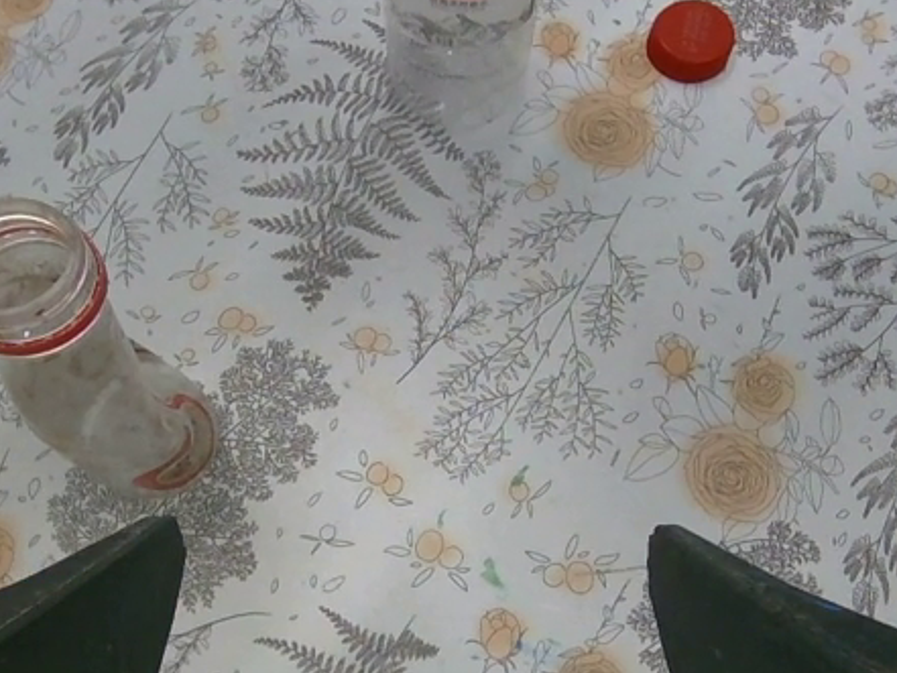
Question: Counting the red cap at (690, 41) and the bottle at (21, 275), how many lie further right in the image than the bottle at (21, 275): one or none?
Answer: one

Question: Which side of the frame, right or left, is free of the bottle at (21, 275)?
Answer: right

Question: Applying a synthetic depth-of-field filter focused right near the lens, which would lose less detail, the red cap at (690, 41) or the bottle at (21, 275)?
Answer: the bottle

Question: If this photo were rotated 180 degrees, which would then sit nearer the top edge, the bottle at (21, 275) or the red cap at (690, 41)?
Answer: the bottle

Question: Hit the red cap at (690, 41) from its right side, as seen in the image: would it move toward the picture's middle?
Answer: yes

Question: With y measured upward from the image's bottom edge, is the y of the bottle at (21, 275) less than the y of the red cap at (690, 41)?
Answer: yes

